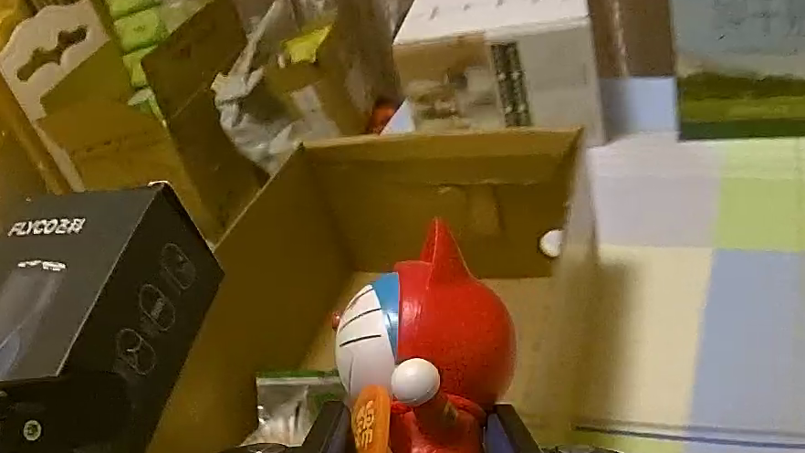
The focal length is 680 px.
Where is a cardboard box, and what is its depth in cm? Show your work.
Pixel: (493, 55)
Edge pixels: (401, 80), (594, 56)
Size in pixels = √((594 − 401)² + (80 − 56)²) = 194 px
True size ≈ 17.8 cm
Distance from the camera = focal length × true size ÷ size in pixels = 680 × 17.8 ÷ 194 = 62.4 cm
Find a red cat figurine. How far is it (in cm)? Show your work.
Pixel: (427, 340)
Edge pixels: (344, 383), (513, 365)
Size in pixels = √((513 − 344)² + (383 − 365)²) = 170 px
True size ≈ 3.6 cm
Distance from the camera = focal length × true size ÷ size in pixels = 680 × 3.6 ÷ 170 = 14.4 cm
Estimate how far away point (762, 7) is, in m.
0.496
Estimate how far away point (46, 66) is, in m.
1.271
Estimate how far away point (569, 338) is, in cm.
35.8
